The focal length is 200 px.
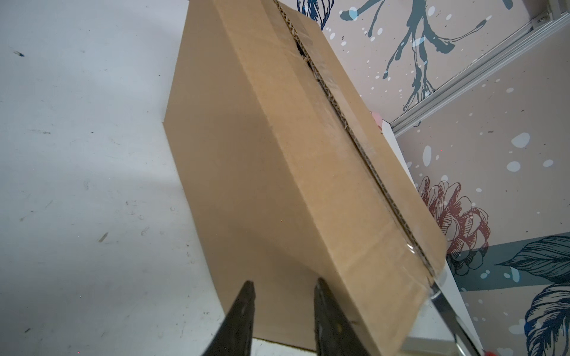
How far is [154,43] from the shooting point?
0.29 m

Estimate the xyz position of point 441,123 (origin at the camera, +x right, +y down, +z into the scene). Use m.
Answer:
(0.508, -0.152, 0.644)

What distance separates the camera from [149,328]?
0.16m

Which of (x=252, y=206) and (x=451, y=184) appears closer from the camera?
(x=252, y=206)

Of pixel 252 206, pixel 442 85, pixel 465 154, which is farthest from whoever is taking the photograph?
pixel 442 85

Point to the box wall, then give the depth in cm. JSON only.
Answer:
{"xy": [278, 184], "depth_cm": 10.3}

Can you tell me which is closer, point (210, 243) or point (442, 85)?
point (210, 243)

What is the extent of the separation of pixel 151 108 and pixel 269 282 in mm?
241

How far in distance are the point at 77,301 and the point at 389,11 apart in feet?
2.23

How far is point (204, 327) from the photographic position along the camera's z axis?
0.602ft

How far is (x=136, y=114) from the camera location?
0.764 feet

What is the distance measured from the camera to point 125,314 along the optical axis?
0.522ft

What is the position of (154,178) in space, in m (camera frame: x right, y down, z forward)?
(-0.138, 0.005, 0.214)

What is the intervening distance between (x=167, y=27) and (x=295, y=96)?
12.89 inches

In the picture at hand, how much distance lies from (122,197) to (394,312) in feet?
0.76

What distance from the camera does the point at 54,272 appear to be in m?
0.15

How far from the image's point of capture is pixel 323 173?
4.22 inches

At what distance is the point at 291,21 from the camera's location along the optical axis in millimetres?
171
